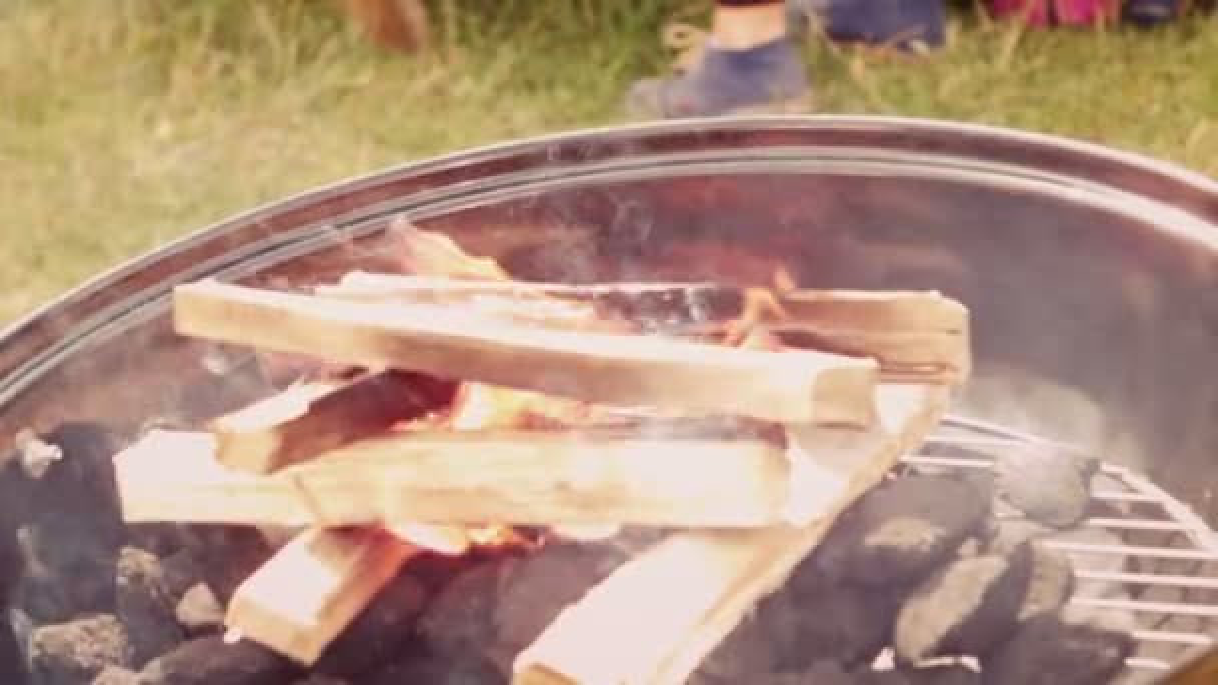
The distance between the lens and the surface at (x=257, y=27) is 3.84m.
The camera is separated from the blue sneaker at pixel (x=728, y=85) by 3.31m.
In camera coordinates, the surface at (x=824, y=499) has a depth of 1.91m.
